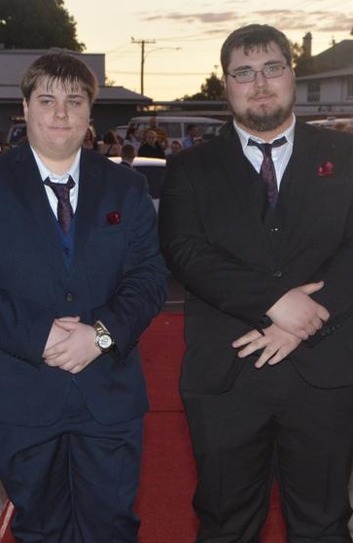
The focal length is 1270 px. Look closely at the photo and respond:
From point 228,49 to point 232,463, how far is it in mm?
1438

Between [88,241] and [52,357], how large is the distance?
1.45 feet

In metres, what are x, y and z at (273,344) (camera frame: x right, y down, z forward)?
(0.32, 0.24, 4.22)

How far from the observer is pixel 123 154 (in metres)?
20.6

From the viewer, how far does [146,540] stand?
655 cm

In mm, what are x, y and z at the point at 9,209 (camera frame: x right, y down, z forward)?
(-576, -214, 4392)

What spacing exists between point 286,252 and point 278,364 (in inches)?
15.3

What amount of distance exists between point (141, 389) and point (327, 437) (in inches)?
27.0

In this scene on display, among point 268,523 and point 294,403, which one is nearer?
point 294,403

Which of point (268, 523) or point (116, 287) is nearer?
point (116, 287)

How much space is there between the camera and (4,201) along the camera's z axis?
14.4ft

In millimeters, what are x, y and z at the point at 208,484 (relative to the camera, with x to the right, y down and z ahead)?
(114, 755, 4477)

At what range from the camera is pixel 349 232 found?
441cm

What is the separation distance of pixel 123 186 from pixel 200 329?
22.9 inches

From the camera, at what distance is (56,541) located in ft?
15.0

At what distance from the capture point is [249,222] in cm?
437

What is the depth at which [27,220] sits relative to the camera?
4395 mm

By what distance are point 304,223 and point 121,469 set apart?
109 cm

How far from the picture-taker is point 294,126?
14.7 ft

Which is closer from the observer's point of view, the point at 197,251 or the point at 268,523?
the point at 197,251

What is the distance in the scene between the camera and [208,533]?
4.57 m
